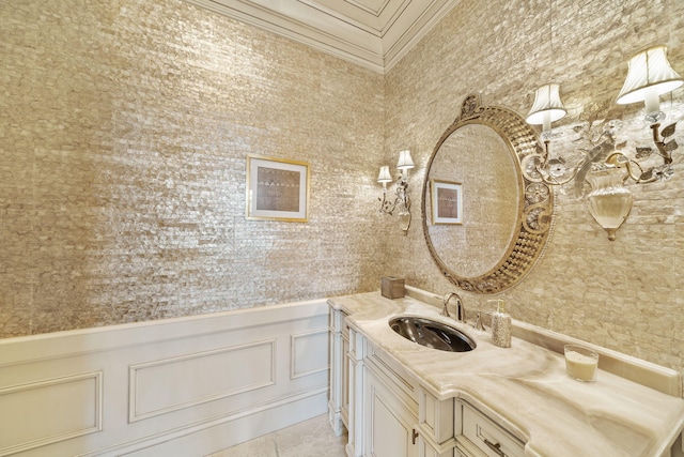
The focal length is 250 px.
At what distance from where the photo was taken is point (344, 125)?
221cm

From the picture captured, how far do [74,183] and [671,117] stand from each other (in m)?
2.73

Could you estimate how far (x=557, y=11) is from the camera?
1.14 meters

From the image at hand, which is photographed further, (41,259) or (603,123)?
(41,259)

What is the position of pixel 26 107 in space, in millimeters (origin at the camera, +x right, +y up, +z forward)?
(-1716, 656, 1338)

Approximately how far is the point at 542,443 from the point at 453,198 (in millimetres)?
1302

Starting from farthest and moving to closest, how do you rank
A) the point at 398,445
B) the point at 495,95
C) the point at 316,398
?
the point at 316,398
the point at 495,95
the point at 398,445

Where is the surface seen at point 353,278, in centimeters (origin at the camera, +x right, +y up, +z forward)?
(10, -45, 223)

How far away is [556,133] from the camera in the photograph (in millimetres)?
1131

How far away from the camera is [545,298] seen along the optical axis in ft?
3.84

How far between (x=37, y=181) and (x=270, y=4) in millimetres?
1873

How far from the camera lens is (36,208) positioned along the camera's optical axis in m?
1.35

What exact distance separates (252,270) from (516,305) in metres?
1.67

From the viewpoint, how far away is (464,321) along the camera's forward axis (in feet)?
4.74

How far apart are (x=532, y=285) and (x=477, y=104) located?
1.08 m

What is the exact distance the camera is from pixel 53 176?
1379 mm

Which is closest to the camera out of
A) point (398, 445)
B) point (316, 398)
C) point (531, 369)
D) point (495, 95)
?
point (531, 369)

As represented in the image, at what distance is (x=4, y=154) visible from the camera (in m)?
1.30

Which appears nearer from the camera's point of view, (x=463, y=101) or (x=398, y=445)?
(x=398, y=445)

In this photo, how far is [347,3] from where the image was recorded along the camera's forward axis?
1.95 metres

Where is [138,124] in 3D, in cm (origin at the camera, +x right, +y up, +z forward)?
(-127, 65, 154)

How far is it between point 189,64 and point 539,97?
2061 millimetres

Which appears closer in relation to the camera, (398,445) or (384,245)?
(398,445)
